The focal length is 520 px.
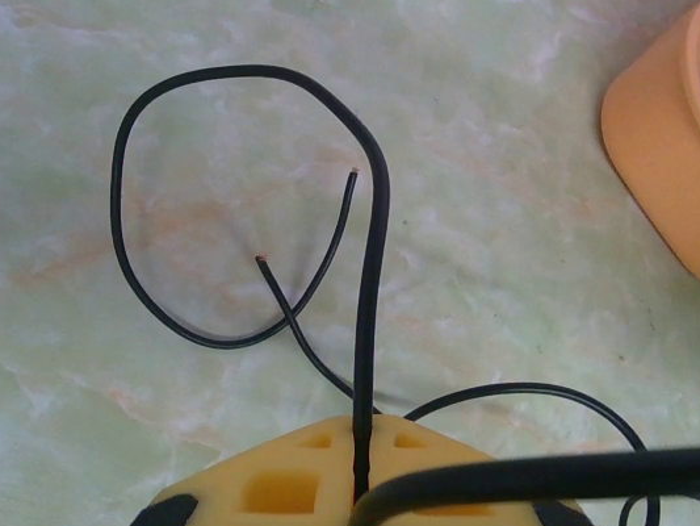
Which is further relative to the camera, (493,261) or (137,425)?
(493,261)

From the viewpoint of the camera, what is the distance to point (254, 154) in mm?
213

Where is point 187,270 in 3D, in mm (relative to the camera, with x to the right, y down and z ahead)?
(-62, 3, 196)

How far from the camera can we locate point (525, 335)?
0.246m

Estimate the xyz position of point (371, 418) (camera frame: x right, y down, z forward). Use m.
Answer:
(0.004, 0.026, 0.087)

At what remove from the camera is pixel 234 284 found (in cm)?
20.1

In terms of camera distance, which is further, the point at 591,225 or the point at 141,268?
the point at 591,225

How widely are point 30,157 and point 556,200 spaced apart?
9.34 inches

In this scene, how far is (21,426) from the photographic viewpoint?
0.555 ft

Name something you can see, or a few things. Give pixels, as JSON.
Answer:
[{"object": "looped black cable", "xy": [116, 199]}]

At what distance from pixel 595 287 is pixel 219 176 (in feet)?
0.642

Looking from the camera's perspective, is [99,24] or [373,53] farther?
[373,53]

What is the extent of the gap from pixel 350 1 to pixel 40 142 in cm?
14.9

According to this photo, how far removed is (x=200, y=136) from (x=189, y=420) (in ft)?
0.357

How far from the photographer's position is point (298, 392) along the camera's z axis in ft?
0.667

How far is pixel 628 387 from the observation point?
0.264 metres

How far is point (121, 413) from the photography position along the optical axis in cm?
18.0

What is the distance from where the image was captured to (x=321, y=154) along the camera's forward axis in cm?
22.3
